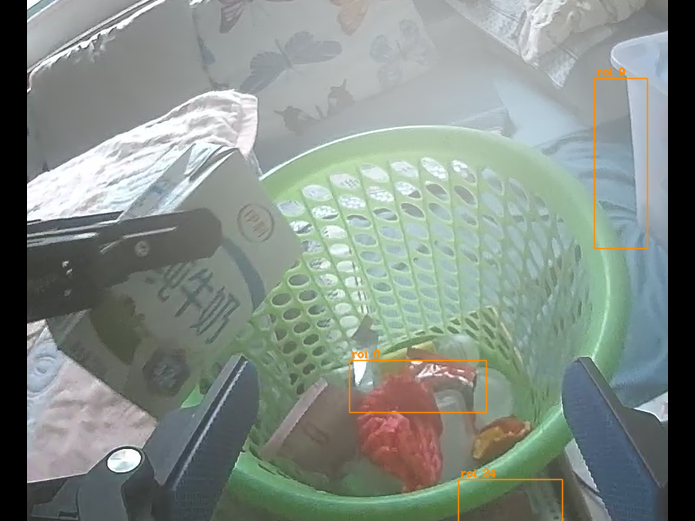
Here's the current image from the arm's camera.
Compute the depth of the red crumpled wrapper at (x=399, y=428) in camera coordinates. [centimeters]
22.5 cm
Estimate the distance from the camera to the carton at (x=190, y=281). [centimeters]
18.0 cm
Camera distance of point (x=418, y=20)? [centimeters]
113.8 cm
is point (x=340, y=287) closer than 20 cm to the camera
no
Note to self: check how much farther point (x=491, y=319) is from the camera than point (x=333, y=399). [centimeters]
14.3 cm
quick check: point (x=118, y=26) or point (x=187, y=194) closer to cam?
point (x=187, y=194)
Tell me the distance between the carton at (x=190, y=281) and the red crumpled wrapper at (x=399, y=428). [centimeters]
12.2 cm
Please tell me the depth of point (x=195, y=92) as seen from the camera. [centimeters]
115.5 cm
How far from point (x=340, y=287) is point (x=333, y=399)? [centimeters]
14.6 cm
